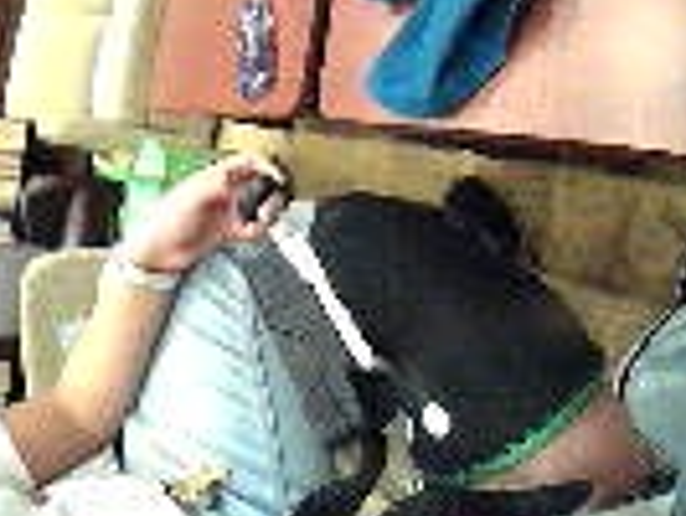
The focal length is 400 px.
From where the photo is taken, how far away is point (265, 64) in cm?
46.2

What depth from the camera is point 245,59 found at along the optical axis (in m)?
0.50

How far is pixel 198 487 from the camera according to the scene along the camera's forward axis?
1.318ft

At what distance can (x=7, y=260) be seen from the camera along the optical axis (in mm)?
1532

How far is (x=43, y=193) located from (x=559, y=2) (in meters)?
1.84

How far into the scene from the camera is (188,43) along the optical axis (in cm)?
66.0

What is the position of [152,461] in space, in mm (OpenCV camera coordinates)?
(-209, 257, 430)

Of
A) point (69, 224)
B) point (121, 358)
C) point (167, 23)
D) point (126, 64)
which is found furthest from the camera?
point (69, 224)

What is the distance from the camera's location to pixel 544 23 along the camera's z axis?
0.24 metres

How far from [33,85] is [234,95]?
1433 millimetres

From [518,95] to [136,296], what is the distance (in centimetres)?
40.1

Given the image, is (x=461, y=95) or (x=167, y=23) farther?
(x=167, y=23)

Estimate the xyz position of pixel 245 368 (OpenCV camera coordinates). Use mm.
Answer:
(-97, 119, 415)

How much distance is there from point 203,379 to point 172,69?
640 mm

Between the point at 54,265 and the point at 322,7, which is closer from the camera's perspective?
the point at 322,7

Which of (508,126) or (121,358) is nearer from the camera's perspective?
(508,126)

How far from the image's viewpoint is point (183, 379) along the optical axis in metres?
0.41

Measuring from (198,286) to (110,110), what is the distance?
1.02 meters

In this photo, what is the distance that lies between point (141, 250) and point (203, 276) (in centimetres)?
8.6

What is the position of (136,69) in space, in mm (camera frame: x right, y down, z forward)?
(-650, -590, 1060)

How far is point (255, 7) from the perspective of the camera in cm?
47.1

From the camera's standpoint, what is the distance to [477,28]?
0.26 metres

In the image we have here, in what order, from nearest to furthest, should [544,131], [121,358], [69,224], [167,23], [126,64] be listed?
[544,131], [121,358], [167,23], [126,64], [69,224]
